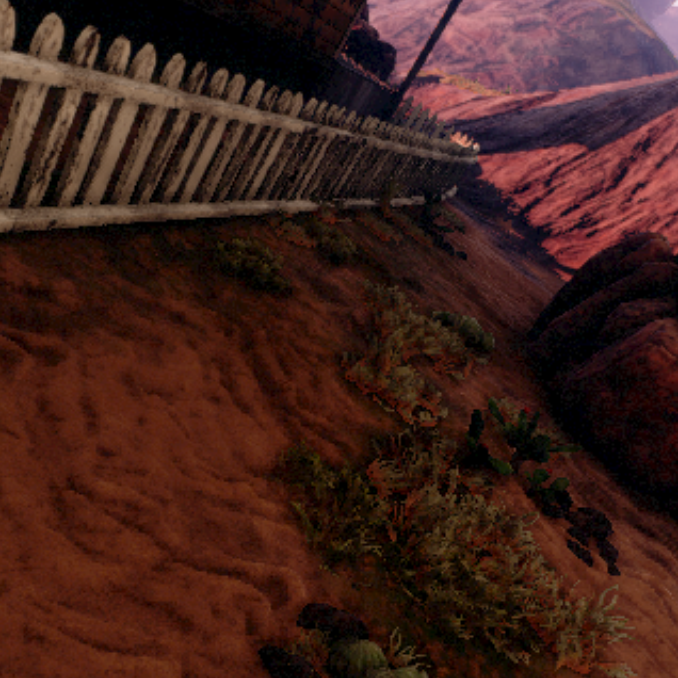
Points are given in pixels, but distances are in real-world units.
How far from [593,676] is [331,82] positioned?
35.8 ft

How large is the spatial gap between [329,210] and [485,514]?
458 cm

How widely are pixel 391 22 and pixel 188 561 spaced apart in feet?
170

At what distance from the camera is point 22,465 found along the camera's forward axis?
2232 mm

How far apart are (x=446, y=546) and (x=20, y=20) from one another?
5.88 meters

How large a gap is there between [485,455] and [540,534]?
59 centimetres

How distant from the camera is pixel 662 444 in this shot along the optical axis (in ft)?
18.7

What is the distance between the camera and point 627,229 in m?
14.5

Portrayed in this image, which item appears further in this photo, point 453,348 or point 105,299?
point 453,348

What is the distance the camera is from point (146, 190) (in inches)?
174

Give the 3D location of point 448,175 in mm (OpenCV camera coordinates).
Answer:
(1868, -2703, 12688)

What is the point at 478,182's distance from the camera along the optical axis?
680 inches

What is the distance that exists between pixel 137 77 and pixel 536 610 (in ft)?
11.1

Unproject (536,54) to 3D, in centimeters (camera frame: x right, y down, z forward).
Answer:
(1106, -1567, 4297)

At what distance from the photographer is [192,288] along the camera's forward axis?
4127 millimetres

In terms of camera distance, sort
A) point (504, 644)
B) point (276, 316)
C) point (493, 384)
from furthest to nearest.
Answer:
point (493, 384) > point (276, 316) > point (504, 644)

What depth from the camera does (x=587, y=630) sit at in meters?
3.33

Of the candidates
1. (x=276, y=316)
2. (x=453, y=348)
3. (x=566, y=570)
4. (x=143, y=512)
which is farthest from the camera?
(x=453, y=348)

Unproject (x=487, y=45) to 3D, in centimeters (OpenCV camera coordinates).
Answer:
(857, -1676, 4445)

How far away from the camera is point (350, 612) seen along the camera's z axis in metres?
2.48

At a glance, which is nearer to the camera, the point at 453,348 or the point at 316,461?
the point at 316,461

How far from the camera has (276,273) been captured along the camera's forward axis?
5.11m

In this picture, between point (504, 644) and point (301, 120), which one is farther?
point (301, 120)
